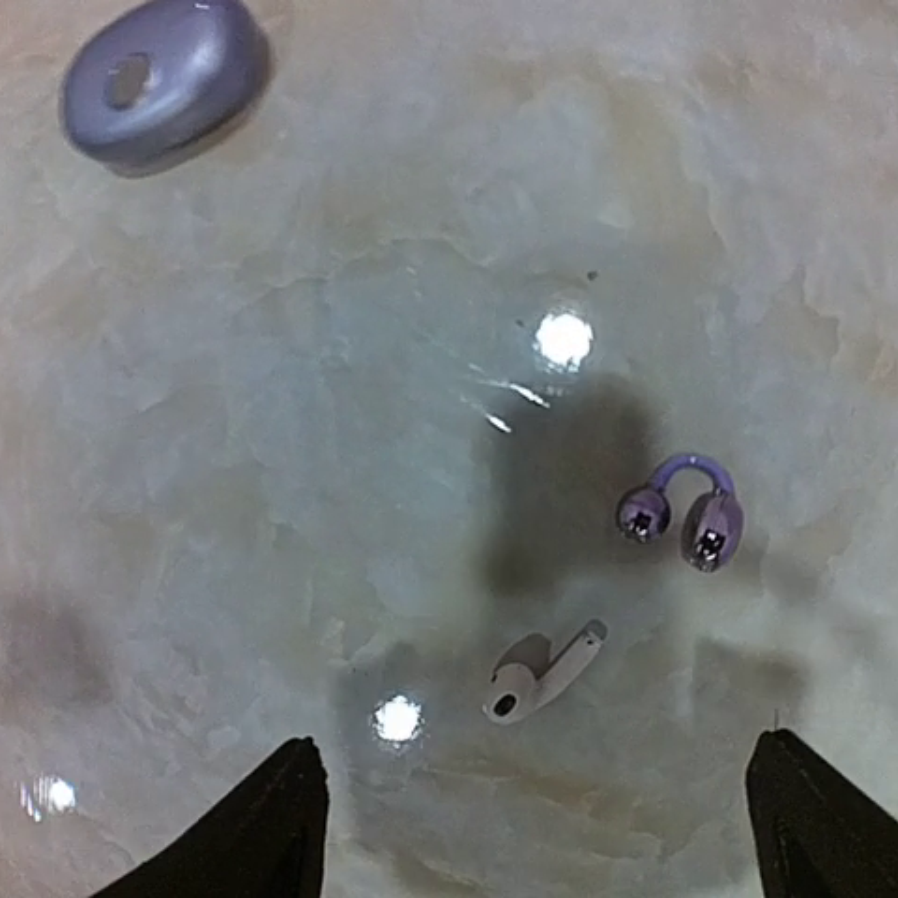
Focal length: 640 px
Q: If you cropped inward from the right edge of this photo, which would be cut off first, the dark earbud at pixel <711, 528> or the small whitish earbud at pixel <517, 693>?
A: the dark earbud
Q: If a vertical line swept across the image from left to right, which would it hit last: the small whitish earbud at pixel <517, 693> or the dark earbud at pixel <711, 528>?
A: the dark earbud
